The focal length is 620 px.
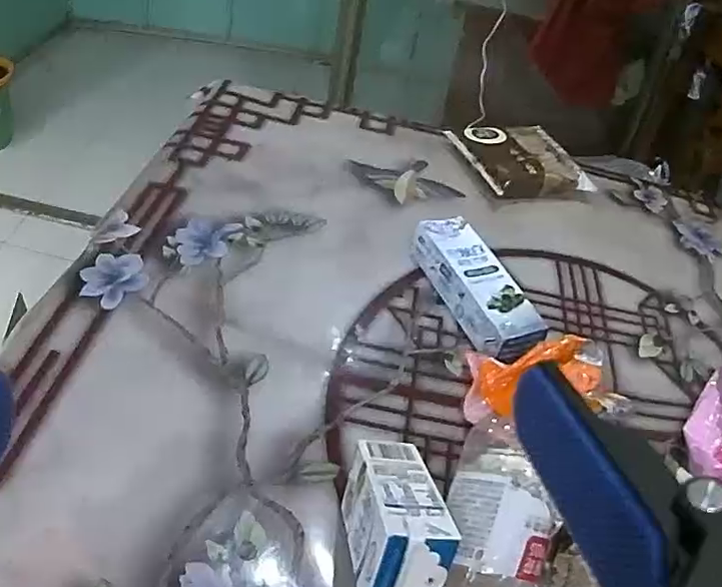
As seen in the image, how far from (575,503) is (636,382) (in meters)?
0.48

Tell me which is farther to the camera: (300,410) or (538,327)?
(538,327)

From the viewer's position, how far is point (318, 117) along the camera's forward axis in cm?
68.2

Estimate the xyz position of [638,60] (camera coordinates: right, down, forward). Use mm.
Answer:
(576, -437, 1088)

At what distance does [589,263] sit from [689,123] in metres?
0.68

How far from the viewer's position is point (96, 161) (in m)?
1.63

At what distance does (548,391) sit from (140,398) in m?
0.34

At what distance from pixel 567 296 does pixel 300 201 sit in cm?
27.6

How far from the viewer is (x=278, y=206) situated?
56.0cm

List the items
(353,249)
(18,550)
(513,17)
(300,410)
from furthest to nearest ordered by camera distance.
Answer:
1. (513,17)
2. (353,249)
3. (300,410)
4. (18,550)

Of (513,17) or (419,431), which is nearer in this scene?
(419,431)

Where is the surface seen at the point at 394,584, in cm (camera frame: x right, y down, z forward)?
(2.1, 14.7, 28.7)

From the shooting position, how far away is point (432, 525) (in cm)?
29.3

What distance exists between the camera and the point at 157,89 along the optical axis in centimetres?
194.6

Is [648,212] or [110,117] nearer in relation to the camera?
[648,212]

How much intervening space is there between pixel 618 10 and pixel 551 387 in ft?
3.46

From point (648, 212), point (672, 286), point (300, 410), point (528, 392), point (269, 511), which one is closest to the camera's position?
point (528, 392)

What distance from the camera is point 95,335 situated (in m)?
0.41

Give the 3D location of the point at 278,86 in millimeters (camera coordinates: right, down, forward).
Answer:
(-292, -754, 2147)

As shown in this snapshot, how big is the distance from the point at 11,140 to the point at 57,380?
1.56m

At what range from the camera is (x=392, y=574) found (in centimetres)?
28.6

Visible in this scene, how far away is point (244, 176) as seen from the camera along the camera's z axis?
57.8 cm

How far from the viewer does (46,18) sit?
2290 millimetres
